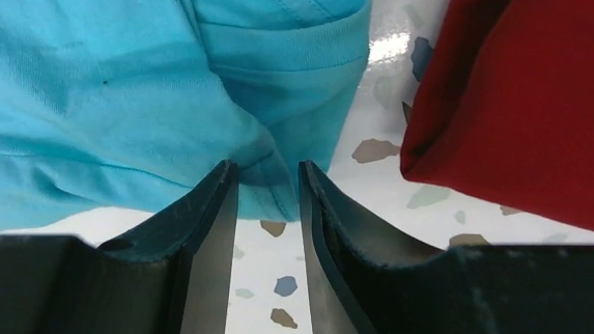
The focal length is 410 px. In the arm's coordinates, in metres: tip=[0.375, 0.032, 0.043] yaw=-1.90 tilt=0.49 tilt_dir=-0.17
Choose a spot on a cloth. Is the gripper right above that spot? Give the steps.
Cloth: pixel (132, 37)
Spot straight below the gripper: (269, 153)
Offset right in the image ≈ -0.052 m
Offset up in the image ≈ 0.044 m
Image right, in the arm's axes = (cos(yaw), sin(yaw)) = (cos(-1.90), sin(-1.90)) = (-0.323, -0.946)
Image up, in the arm's axes = (-sin(yaw), cos(yaw)) = (0.946, -0.323)
Move = offset right × image right + offset up × image up = -0.052 × (-0.323, -0.946) + 0.044 × (0.946, -0.323) = (0.058, 0.035) m
Goal = tip + move = (0.375, 0.032) + (0.058, 0.035) = (0.433, 0.067) m
Length of the move = √(0.058² + 0.035²) = 0.068 m
Lined up (within 0.02 m)? 0.068 ≥ 0.02, so no
